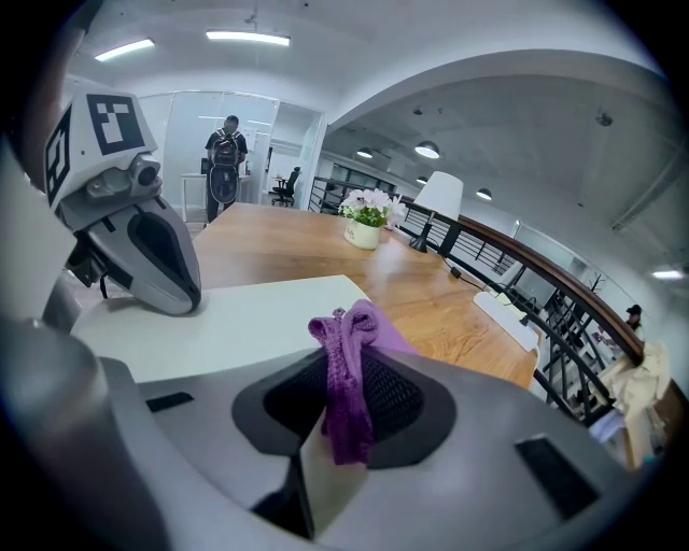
So how far away from us is the spot at pixel 236,217 in this picture?
0.489 m

The spot at pixel 427,143 is how far from the spot at pixel 349,214?
3.567 m

Does the spot at pixel 480,347 appear deeper in the image than the spot at pixel 425,238?
No

